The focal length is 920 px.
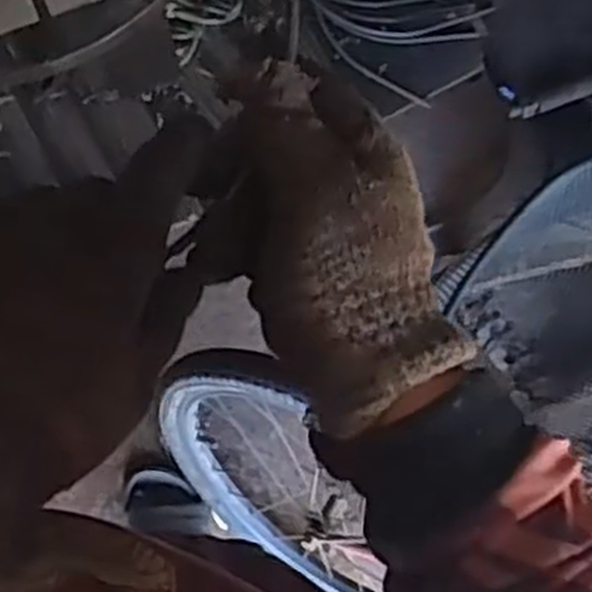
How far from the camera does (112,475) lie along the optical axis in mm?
1290

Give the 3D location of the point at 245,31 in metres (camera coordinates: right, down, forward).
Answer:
(-0.055, -0.287, 0.976)

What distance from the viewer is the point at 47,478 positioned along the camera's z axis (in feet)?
0.98

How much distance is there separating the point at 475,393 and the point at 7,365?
0.17 metres

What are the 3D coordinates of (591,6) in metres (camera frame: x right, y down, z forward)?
(0.317, -0.316, 1.015)

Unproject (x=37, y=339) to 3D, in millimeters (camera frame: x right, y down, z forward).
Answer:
(-85, 14, 297)

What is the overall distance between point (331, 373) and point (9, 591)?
0.14 metres

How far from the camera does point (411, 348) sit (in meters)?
0.34

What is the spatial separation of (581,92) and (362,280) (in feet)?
2.55

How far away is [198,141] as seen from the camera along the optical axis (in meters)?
0.36

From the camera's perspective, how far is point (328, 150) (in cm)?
35.0

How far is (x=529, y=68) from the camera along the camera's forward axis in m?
1.03

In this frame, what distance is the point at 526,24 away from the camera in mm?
1020

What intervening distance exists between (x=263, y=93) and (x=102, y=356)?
4.85 inches

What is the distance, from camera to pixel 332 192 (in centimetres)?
33.9

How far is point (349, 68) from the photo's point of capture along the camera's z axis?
3.226 feet
